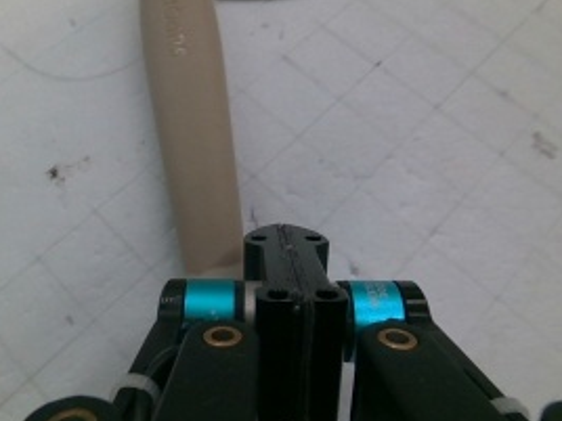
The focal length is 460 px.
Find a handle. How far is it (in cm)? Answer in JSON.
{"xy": [179, 26], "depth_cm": 12.5}
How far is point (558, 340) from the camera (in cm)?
11.7
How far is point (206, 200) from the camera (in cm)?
10.8
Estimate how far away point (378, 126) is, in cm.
14.1
